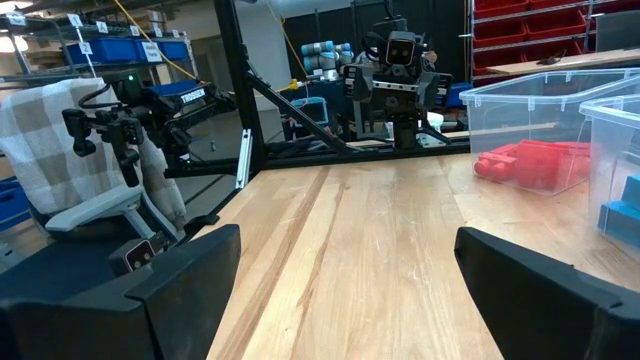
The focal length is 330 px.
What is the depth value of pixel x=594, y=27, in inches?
141.3 inches.
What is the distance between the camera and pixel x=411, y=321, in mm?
297 millimeters.
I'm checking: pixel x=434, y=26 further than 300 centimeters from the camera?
Yep.
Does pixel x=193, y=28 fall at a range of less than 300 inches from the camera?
Yep.
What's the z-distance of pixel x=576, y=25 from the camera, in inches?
148.9 inches.
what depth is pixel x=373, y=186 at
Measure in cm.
60.8 centimeters.
